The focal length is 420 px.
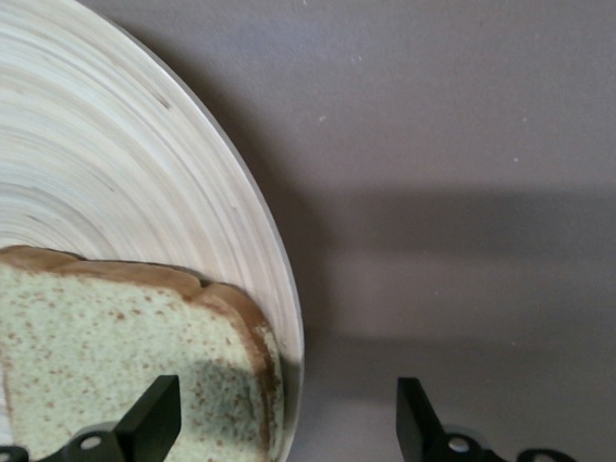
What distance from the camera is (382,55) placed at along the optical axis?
17.6 centimetres

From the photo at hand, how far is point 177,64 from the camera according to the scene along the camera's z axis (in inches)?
7.52

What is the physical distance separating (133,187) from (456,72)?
0.481 feet

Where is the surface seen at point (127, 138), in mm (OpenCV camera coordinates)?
(-75, -39, 178)

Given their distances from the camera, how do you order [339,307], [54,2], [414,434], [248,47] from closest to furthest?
[414,434] < [54,2] < [248,47] < [339,307]

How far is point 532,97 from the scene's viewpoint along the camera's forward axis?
0.563ft

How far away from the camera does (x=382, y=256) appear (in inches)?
7.71

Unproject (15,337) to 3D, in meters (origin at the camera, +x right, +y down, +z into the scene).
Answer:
(-0.135, 0.049, 0.196)

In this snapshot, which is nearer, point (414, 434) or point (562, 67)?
point (414, 434)

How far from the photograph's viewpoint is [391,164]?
0.186 m

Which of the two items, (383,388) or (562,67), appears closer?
(562,67)

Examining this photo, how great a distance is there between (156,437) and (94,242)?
4.24 inches

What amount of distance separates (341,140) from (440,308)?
0.091 meters

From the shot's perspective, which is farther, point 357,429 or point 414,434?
point 357,429

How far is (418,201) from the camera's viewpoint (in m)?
0.188

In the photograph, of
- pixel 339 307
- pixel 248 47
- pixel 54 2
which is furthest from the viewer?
pixel 339 307

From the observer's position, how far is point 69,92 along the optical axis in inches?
6.98

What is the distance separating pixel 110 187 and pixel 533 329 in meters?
0.205

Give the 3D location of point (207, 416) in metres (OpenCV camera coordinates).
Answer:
(-0.044, 0.082, 0.184)

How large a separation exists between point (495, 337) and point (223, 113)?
6.49 inches

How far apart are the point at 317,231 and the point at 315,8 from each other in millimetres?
96

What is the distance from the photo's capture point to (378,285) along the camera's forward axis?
199 mm

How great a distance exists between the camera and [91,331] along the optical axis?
188 mm
